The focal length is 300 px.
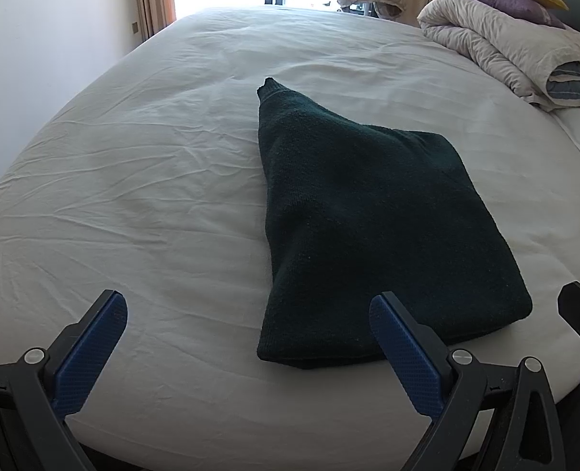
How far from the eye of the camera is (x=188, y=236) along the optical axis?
25.9 centimetres

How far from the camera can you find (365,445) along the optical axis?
16.9 cm

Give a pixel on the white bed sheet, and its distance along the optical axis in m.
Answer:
[142,206], 0.269 m

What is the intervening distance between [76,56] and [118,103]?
1.218 m

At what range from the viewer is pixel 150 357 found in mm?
192

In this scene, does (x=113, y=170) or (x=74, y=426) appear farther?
(x=113, y=170)

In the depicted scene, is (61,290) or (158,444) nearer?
(158,444)

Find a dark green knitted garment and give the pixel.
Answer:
(371, 225)

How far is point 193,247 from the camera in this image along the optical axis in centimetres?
25.3

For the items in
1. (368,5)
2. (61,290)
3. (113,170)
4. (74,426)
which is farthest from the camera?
(368,5)

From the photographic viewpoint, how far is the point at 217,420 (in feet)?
0.572

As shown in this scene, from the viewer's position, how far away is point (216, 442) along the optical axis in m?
0.163

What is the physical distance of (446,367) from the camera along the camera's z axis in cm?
7.5

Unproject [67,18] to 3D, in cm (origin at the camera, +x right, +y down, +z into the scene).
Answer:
(-101.7, -101.9, 81.3)

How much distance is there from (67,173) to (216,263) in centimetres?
22.8

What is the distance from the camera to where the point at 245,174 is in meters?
0.321

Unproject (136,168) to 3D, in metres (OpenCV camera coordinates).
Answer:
(-0.172, -0.074, 0.298)

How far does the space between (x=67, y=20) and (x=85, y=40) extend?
20.9 centimetres

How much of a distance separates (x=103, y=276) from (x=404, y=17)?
2.331 m
